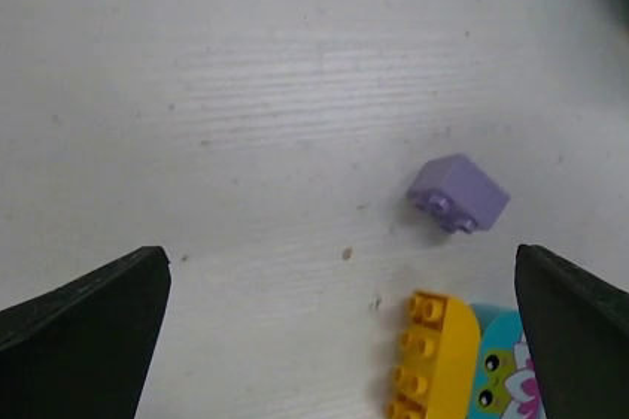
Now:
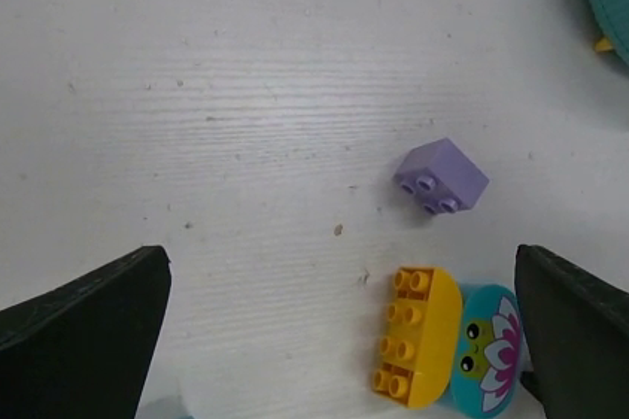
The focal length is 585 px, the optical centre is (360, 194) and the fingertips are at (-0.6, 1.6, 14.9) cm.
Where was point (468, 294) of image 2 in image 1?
[487, 323]
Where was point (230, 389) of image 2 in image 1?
out of view
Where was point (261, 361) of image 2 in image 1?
[267, 395]
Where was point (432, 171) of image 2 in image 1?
[444, 191]
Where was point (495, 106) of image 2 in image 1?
[520, 108]
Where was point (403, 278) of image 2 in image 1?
[416, 304]
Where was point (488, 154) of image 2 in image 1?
[512, 161]
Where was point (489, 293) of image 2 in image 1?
[510, 320]
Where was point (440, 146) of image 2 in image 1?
[454, 163]
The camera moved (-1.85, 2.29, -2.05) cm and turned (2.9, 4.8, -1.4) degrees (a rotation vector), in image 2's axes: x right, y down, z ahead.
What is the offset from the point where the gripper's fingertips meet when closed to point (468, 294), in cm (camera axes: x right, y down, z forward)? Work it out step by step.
Same point in image 1: (487, 323)
Lens distortion: small
With the camera's turn undone = (487, 323) rotated by (-2.9, -4.8, 1.4) degrees = (434, 355)
Disparity in y = 355 - 294 = 61 px
Pixels from centre = 355 - 194 = 161 px
Depth = (focal length * move down - pixels from centre * move ahead) / disparity = (585 * 2.29 - 161 * (-2.05)) / 61 = (1339.65 - (-330.05)) / 61 = 1669.7 / 61 = 27.4 cm
Right of the camera = (x - centre x) * depth / focal length = (468 - 360) * 27.4 / 585 = 5.1 cm
Down from the camera = (y - centre y) * depth / focal length = (294 - 194) * 27.4 / 585 = 4.7 cm
Offset = (right, down, depth) - fingertips = (5.1, 4.7, 27.4) - (-0.6, 1.6, 14.9) = (5.7, 3.1, 12.5) cm
Would closing now pinch that exact spot? no
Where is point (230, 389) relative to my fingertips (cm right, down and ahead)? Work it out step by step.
Same point in image 1: out of view, so can't triangulate
Depth ≈ 25.2 cm
Right of the camera = (x - centre x) * depth / focal length = (230 - 360) * 25.2 / 585 = -5.6 cm
Down from the camera = (y - centre y) * depth / focal length = (389 - 194) * 25.2 / 585 = 8.4 cm
Offset = (right, down, depth) - fingertips = (-5.6, 8.4, 25.2) - (-0.6, 1.6, 14.9) = (-5.0, 6.8, 10.3) cm
Would closing now pinch that exact spot? no
